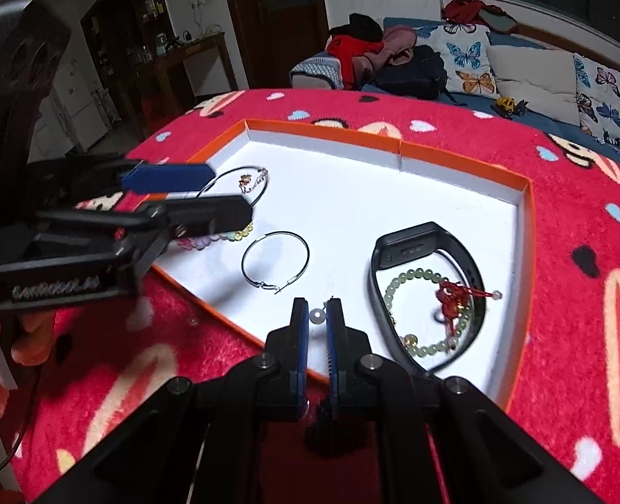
From this vantage point, how far off is the surface at (186, 94)? Give it in mm. No need to be exact. Use a full sentence. The camera's distance to the surface at (186, 94) comes out to 2448 mm.
Give me the depth of the surface at (305, 426). Give it in mm. No need to be exact. Use a full sentence. The range from the camera to the surface at (305, 426) is 124 mm.
Camera-to-surface at (275, 52) range? Give it in mm. No need to be exact. Use a full sentence. The scene depth at the surface at (275, 52) is 1956 mm.
Find the distance between the surface at (412, 294) and the surface at (437, 330). Give it in mm. No need to be exact. Use a full sentence. The vector from the surface at (412, 294) to the surface at (437, 330) has a length of 28 mm.
What's the range from the camera to the surface at (230, 73)? Give it in mm. No need to be exact. Use a full sentence. The scene depth at the surface at (230, 73) is 2124 mm.
Checking: how far is the surface at (305, 426) from the surface at (186, 94)? Give it in mm. No need to be exact. Use a full sentence. The distance from the surface at (305, 426) to the surface at (186, 94) is 3214 mm.
I want to know how far the surface at (437, 330) is from the camera. Give it in mm. No need to be exact. Use a full sentence. The surface at (437, 330) lies at roughly 141 mm from the camera.
